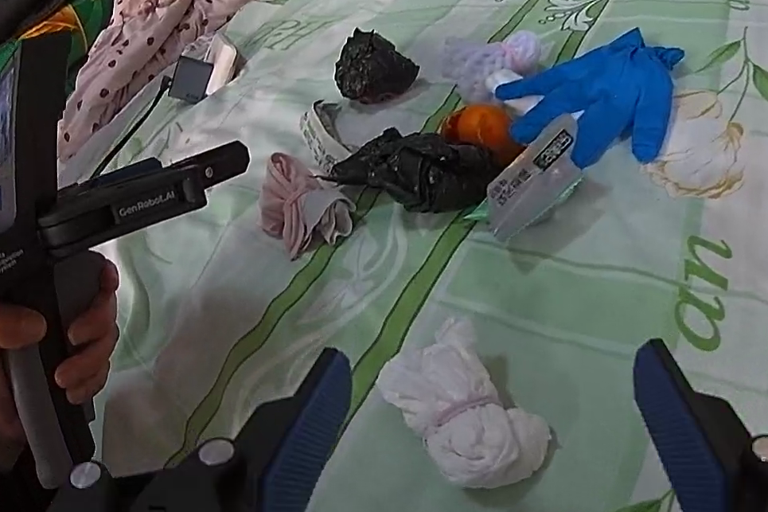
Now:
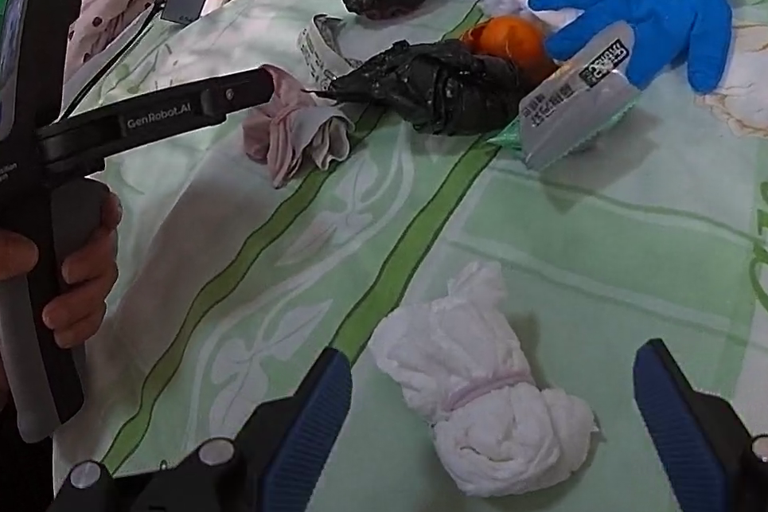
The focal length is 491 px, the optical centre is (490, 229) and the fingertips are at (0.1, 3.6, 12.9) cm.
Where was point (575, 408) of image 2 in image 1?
[532, 421]
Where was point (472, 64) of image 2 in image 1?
[448, 154]
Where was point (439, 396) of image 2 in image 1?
[430, 416]
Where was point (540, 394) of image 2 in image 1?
[505, 411]
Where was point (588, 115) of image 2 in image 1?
[542, 194]
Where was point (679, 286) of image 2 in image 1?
[617, 326]
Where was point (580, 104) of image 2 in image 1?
[535, 185]
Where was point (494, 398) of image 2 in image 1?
[469, 415]
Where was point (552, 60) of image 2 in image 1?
[518, 143]
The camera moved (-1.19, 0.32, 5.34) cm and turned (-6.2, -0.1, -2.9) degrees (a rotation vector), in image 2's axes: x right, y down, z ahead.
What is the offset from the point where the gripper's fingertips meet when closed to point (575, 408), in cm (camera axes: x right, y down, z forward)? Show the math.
Match in image 1: (532, 421)
Lens distortion: small
Corrected for the turn = (532, 421) rotated by (6.2, 0.1, 2.9) degrees = (523, 364)
Shift in x = 523 - 575 = -52 px
Pixels from centre = 523 - 490 = 33 px
Depth = (focal length · move right - pixels from centre · move ahead) / shift = (491 · (-1.19) - 33 · 5.34) / (-52) = (-584.29 - 176.22) / (-52) = -760.51 / (-52) = 14.6 cm
Right of the camera ≈ 2.7 cm
Down from the camera ≈ 5.6 cm
Offset = (right, down, depth) - fingertips = (2.7, 5.6, 14.6) - (0.1, 3.6, 12.9) = (2.6, 2.0, 1.7) cm
Is that point where the fingertips would close? no
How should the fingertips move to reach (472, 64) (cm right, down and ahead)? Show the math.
Match in image 1: (448, 154)
Lens distortion: too large to triangulate
Estimated depth ≈ 22.2 cm
Right of the camera ≈ -0.9 cm
Down from the camera ≈ -7.8 cm
Offset = (right, down, depth) - fingertips = (-0.9, -7.8, 22.2) - (0.1, 3.6, 12.9) = (-1.0, -11.4, 9.3) cm
Is that point where the fingertips would close? no
